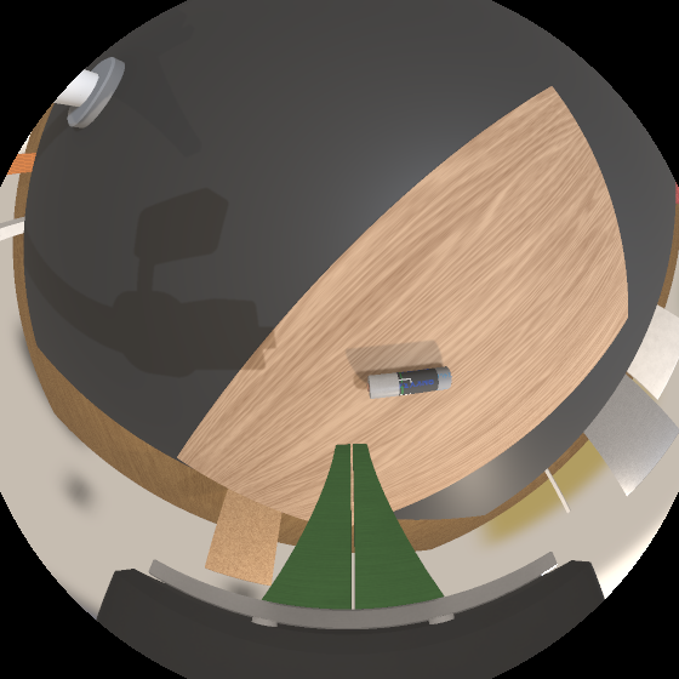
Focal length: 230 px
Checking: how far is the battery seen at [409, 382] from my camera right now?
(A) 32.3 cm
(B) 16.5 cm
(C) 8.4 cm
B
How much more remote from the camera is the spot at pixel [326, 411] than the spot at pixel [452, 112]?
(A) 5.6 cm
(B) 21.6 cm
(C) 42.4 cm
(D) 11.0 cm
D
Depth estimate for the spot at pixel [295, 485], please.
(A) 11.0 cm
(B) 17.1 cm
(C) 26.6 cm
C
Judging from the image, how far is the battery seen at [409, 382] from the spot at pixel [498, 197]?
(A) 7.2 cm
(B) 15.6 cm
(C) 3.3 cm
B
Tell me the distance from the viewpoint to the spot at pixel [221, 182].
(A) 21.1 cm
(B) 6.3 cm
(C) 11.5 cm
C
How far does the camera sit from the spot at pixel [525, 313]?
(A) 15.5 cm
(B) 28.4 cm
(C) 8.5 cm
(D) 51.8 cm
A
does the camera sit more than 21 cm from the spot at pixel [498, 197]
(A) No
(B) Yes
A
